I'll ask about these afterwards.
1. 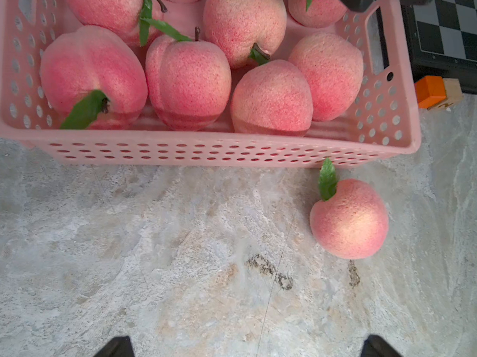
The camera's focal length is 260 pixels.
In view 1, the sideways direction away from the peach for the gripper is left.
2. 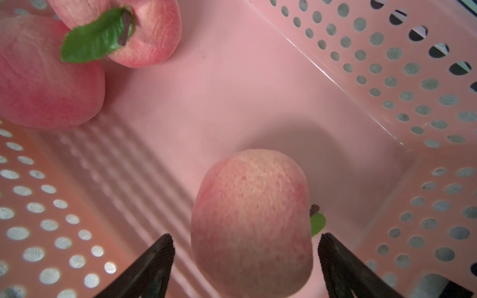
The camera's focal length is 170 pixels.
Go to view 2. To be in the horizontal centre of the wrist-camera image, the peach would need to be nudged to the right.
